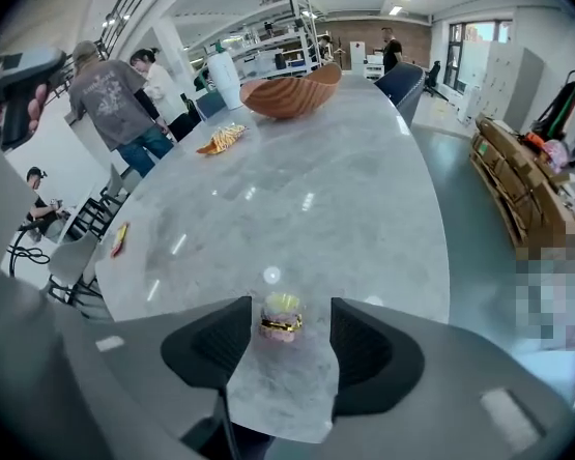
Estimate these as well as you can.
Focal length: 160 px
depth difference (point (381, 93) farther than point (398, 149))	6.0 inches
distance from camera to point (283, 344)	4.1 inches
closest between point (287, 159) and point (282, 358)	point (282, 358)
